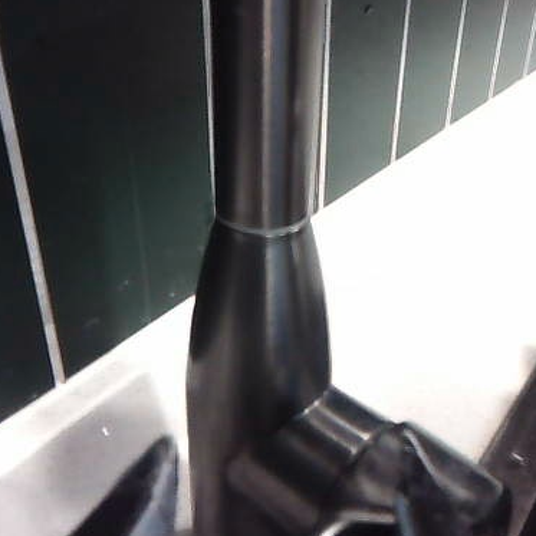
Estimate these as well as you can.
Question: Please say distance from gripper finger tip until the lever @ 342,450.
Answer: about 81 mm

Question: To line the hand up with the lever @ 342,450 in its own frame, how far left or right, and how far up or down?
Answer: 8 mm to the right; 60 mm down

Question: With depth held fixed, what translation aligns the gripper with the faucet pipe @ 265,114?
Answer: 9 mm to the left; 27 mm up

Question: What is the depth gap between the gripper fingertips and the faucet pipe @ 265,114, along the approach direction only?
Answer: about 70 mm

